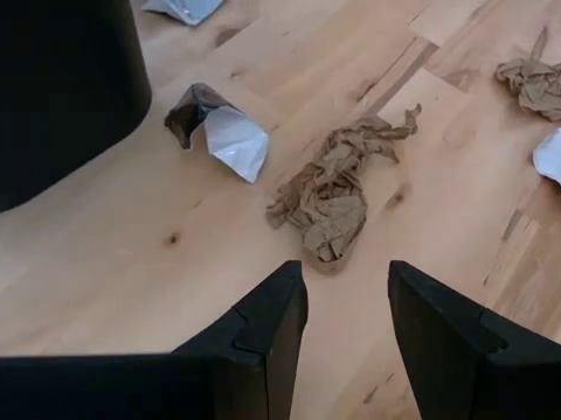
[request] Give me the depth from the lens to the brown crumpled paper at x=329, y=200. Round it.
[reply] approximately 22 centimeters
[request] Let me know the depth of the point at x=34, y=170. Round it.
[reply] approximately 23 centimeters
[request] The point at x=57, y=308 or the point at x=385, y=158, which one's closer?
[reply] the point at x=57, y=308
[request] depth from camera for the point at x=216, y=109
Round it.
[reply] approximately 24 centimeters
